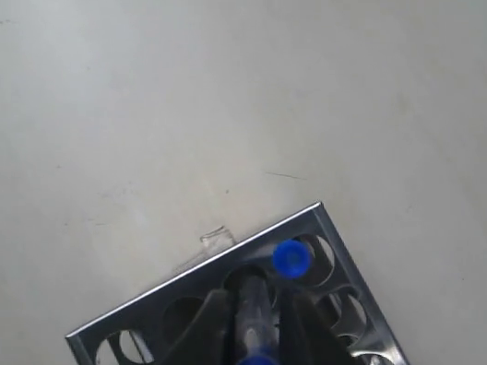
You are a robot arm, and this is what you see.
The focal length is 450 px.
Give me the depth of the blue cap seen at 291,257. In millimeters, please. I'd estimate 143mm.
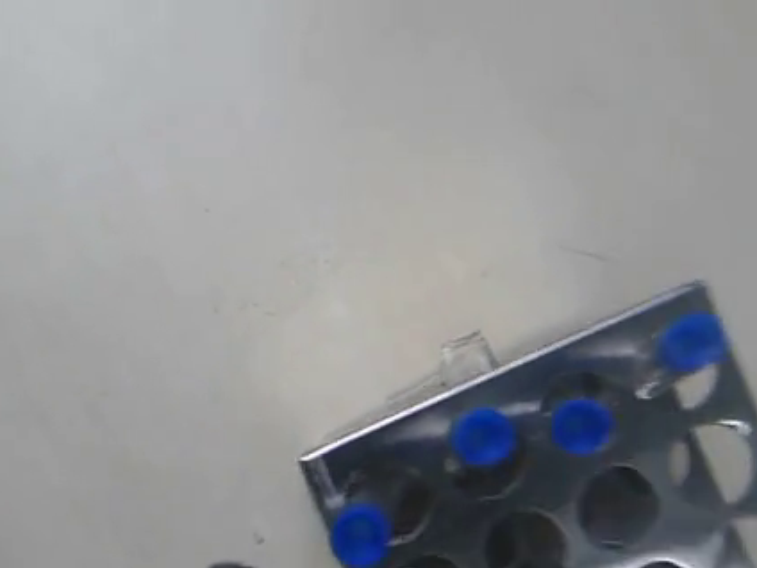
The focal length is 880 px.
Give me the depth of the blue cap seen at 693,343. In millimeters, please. I'd estimate 185mm.
